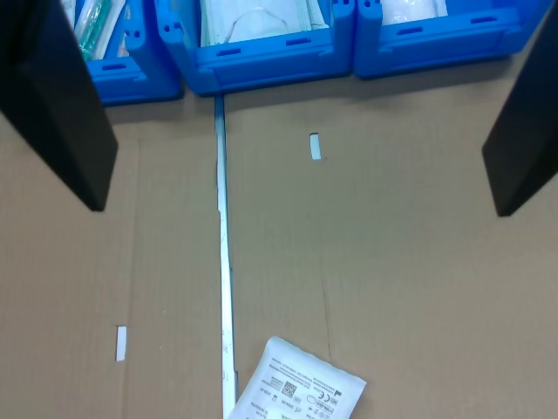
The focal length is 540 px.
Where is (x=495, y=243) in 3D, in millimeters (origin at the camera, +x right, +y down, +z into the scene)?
(168, 27, 425)

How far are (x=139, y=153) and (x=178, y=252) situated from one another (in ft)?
0.356

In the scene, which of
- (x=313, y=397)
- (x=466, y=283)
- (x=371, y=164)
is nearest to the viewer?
(x=313, y=397)

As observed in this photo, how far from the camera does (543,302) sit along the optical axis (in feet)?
1.320

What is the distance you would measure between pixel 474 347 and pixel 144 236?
0.277 metres

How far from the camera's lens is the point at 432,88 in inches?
19.32

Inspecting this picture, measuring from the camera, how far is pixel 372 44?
17.23 inches

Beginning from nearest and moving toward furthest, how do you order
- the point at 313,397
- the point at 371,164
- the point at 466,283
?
1. the point at 313,397
2. the point at 466,283
3. the point at 371,164

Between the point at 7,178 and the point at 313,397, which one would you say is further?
the point at 7,178

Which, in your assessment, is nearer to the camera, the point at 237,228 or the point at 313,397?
the point at 313,397

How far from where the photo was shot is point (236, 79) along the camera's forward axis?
1.588 feet

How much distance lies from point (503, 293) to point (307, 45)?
0.826 ft

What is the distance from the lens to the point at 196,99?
516mm

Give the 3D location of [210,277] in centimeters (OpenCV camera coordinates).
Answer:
(-5.8, 5.6, 44.0)

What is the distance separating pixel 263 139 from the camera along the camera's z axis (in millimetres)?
489

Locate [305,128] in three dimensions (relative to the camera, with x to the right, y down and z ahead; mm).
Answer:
(22, -72, 489)

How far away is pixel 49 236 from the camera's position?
47.2cm

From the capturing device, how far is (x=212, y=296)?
1.421 feet

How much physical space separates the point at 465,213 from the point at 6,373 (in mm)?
385

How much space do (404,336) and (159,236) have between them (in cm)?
21.6

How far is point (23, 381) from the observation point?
1.385 ft

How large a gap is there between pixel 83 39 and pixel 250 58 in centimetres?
19.2

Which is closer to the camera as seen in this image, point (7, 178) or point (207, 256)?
point (207, 256)
